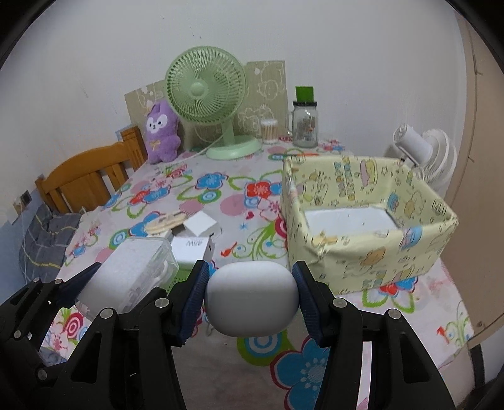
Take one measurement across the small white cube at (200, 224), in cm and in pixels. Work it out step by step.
Actual size ≈ 5.1 cm
Endpoints: (189, 217), (216, 236)
Size in pixels = √((216 - 189)² + (236 - 217)²) = 33 px
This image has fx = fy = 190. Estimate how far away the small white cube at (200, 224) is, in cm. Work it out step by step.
Distance = focal length · actual size / size in pixels = 190 · 5.1 / 33 = 29.4 cm
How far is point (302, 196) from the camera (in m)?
0.273
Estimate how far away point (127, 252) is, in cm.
12.6
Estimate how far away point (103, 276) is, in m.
0.104
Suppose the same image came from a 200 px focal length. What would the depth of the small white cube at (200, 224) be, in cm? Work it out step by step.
Distance = focal length · actual size / size in pixels = 200 · 5.1 / 33 = 30.9 cm
